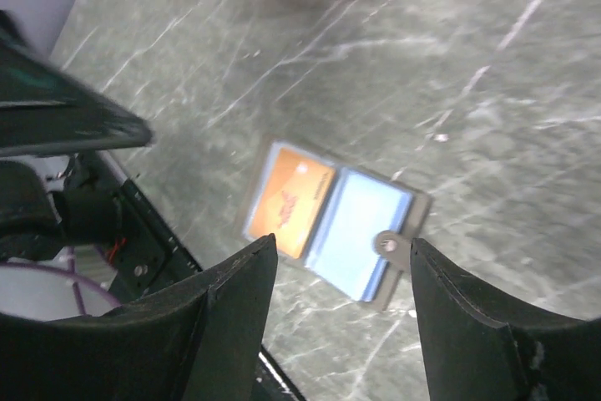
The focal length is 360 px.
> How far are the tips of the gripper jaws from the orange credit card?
0.178 m
